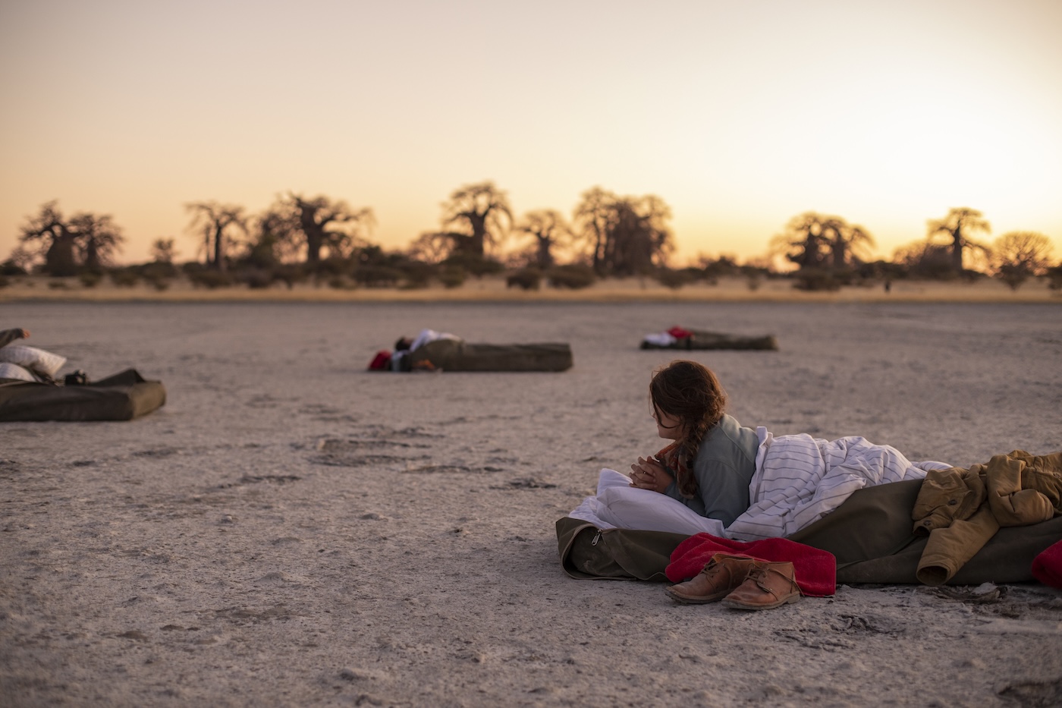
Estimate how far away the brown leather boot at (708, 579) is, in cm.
315.2
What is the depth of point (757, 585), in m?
3.086
